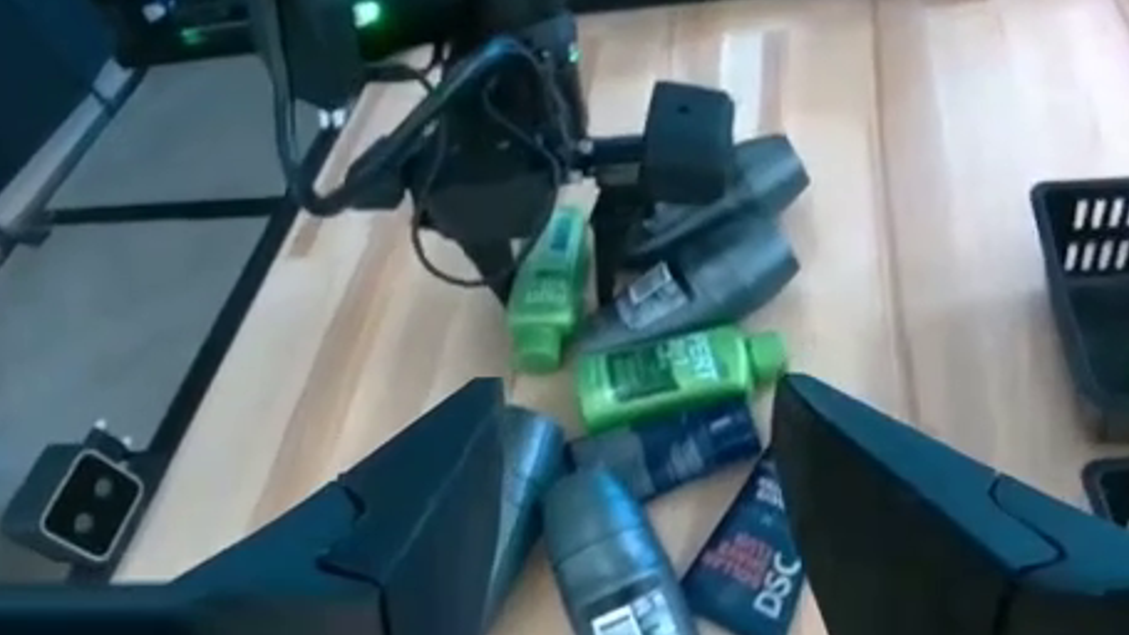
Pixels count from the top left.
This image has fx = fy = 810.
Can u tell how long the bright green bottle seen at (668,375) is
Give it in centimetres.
9.5 centimetres

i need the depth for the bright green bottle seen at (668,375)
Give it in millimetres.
364 millimetres

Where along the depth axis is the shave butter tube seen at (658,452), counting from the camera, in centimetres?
34.9 centimetres

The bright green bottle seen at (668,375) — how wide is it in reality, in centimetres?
3.2 centimetres

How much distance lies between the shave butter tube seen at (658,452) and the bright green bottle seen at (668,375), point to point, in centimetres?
3.5 centimetres

